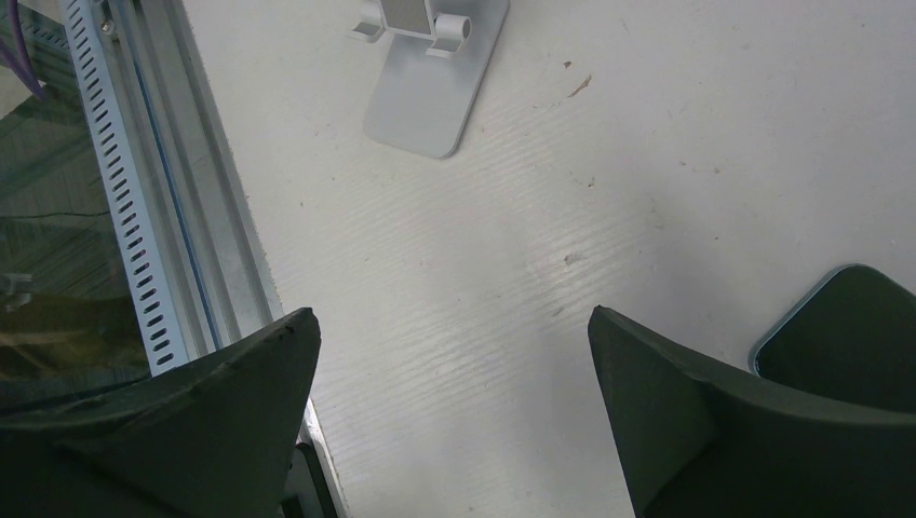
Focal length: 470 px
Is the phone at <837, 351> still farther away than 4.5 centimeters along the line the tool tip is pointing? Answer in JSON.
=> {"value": false}
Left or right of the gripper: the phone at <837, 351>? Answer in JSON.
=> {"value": "right"}
